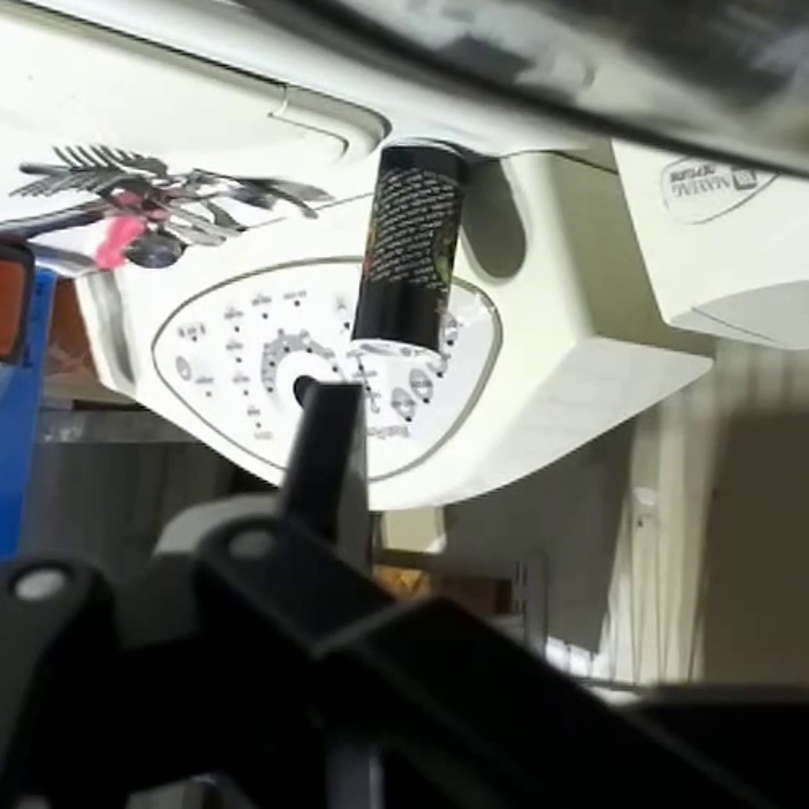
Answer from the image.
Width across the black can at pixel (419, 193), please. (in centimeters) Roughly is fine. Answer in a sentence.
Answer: The black can at pixel (419, 193) has a width of 4 cm.
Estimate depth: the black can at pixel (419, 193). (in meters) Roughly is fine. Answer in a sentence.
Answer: Relative to the camera, the black can at pixel (419, 193) sits at a depth of 0.52 m.
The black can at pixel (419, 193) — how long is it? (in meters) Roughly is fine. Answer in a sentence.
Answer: The real-world length of the black can at pixel (419, 193) comes to approximately 0.09 m.
